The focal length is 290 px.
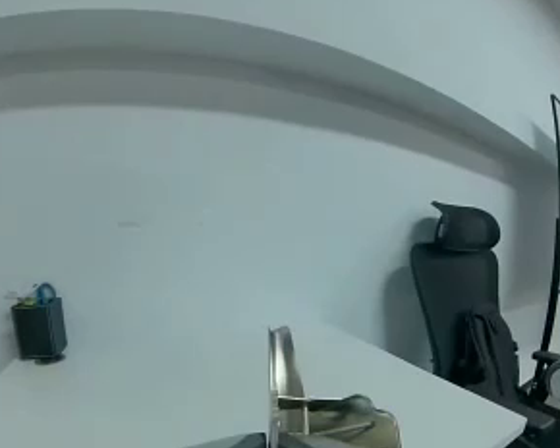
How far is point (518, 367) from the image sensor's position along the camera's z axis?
0.869m

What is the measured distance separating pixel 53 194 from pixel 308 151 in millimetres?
716

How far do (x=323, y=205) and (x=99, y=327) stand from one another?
736 mm

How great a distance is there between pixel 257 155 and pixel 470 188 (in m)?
1.056

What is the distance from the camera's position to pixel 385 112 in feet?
3.511

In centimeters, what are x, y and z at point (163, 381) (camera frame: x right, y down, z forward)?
(-21.7, 28.2, 45.6)

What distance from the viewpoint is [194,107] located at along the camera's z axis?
2.568ft

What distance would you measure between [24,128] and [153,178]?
36.5 centimetres

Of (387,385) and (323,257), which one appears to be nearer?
(387,385)

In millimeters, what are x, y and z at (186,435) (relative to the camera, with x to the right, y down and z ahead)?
(-125, 275, 307)

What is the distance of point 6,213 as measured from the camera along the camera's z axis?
1.848 ft

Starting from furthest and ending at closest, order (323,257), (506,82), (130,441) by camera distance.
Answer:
(506,82) > (323,257) > (130,441)

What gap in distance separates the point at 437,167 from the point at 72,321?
55.31 inches

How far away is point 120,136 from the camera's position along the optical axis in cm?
69.7

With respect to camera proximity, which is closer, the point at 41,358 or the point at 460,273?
the point at 41,358

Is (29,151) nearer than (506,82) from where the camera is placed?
Yes

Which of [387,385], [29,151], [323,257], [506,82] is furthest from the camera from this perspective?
[506,82]

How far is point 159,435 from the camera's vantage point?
30.1 centimetres

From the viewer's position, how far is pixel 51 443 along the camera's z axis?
248 millimetres

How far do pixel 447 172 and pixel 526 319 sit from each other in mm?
1251

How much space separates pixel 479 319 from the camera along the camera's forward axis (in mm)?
878

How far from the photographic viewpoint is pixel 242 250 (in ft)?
2.653

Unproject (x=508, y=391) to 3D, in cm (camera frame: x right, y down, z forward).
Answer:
(80.9, 52.8, 75.1)
